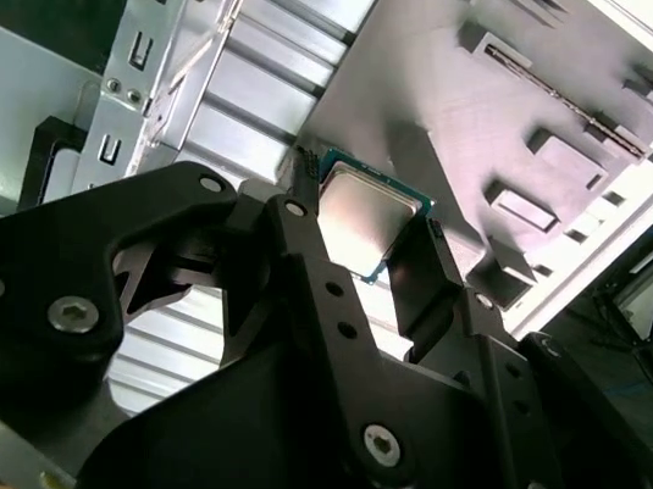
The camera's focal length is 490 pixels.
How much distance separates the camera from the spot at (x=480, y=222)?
37.5 cm
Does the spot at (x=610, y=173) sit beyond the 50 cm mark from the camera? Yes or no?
no
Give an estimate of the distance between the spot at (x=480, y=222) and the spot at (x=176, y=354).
30.7 cm
